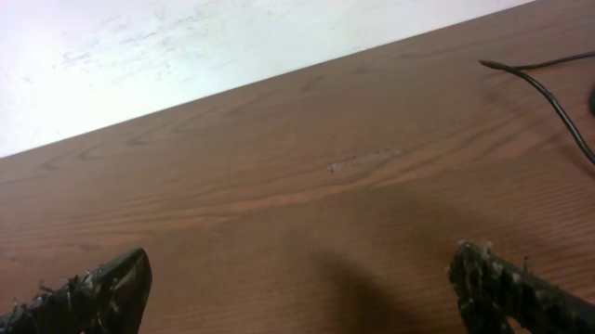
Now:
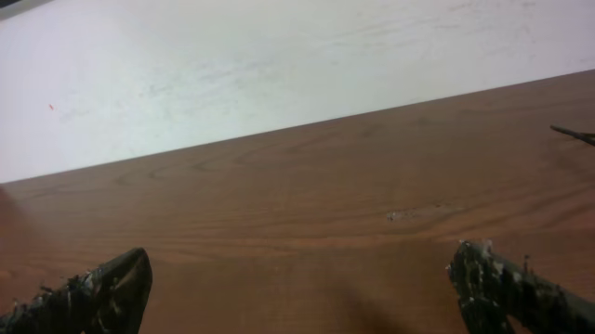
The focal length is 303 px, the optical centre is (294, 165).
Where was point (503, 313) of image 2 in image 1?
on the gripper
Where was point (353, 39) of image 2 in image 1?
out of view
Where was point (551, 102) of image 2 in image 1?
[483, 40]
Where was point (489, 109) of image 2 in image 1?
[427, 51]
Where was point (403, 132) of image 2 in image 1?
[344, 82]
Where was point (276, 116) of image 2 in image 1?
[214, 78]
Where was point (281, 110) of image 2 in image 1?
[218, 71]
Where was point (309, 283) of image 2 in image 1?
[250, 245]
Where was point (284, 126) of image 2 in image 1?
[225, 88]
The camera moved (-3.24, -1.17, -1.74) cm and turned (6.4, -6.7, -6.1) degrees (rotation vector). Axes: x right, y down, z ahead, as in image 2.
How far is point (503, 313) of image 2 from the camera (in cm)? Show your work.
Same point in image 1: it moves with the camera, so can't triangulate
Estimated depth: about 7.7 cm
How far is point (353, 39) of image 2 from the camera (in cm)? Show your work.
Same point in image 1: out of view, so can't triangulate
Estimated depth: about 53.6 cm
